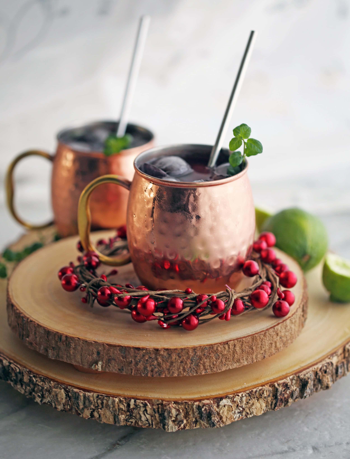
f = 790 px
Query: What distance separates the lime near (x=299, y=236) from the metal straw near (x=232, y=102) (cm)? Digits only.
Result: 14.8
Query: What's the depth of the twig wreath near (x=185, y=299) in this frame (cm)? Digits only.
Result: 54.6
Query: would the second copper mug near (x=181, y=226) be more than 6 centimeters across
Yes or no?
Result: Yes.
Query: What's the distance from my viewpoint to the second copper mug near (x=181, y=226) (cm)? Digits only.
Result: 54.3
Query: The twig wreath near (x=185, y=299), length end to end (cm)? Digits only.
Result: 16.3
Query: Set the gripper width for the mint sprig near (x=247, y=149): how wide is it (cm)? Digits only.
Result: 2.3
